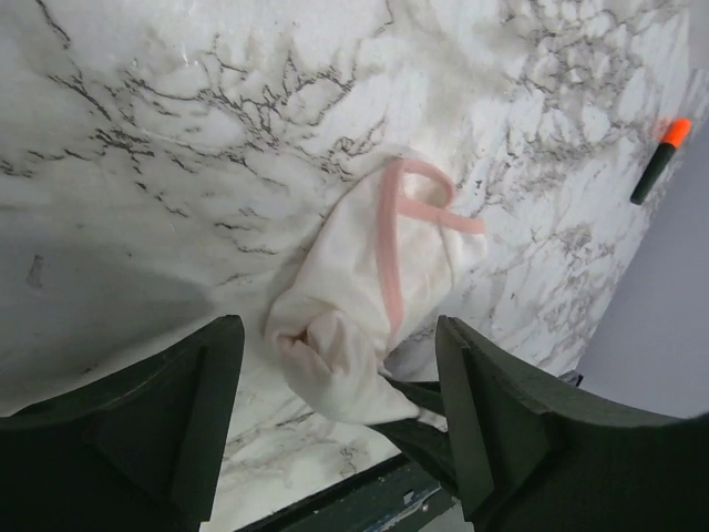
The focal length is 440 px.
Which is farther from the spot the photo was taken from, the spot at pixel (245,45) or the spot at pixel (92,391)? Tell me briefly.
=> The farther one is the spot at pixel (245,45).
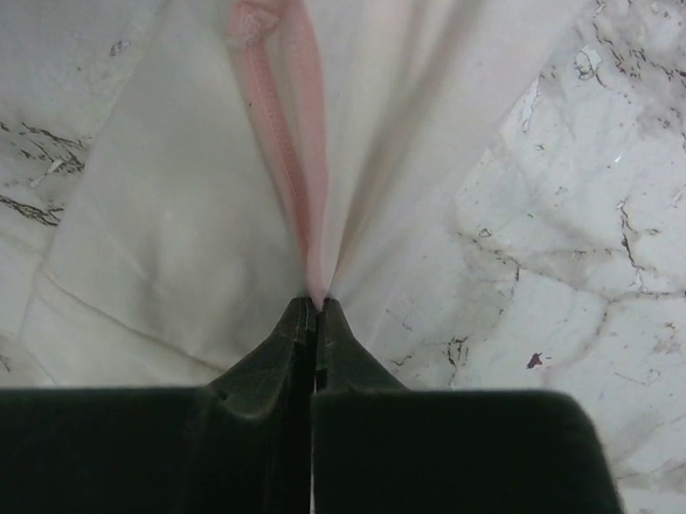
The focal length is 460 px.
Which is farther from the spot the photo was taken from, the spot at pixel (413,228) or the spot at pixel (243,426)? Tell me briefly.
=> The farther one is the spot at pixel (413,228).
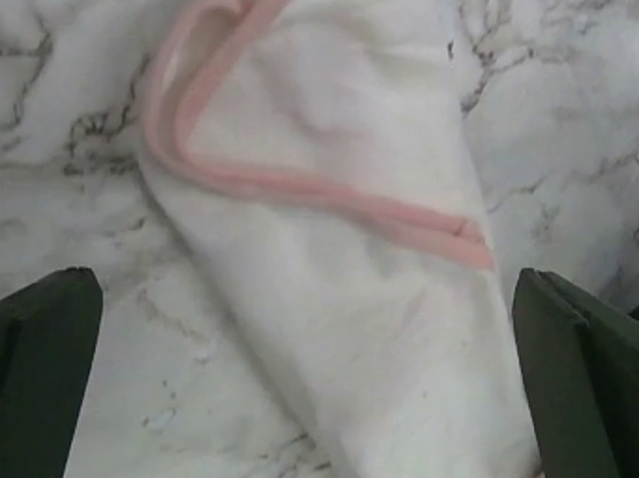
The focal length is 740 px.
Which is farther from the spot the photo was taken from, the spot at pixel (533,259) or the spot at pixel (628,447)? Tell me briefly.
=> The farther one is the spot at pixel (533,259).
